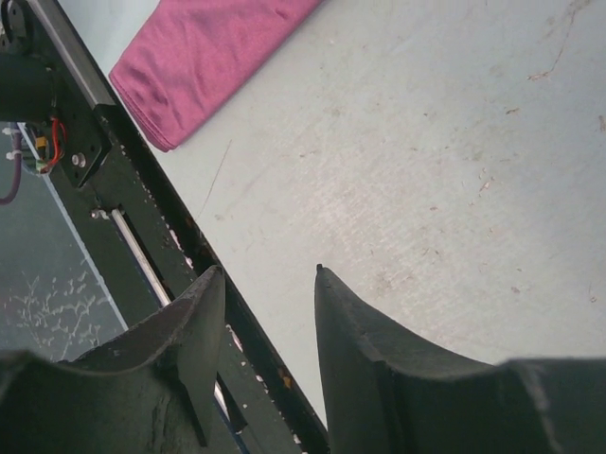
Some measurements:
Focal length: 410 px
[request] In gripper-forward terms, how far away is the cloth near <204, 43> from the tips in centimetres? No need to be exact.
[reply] 19
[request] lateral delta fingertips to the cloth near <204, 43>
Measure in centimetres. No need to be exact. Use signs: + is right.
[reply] -5
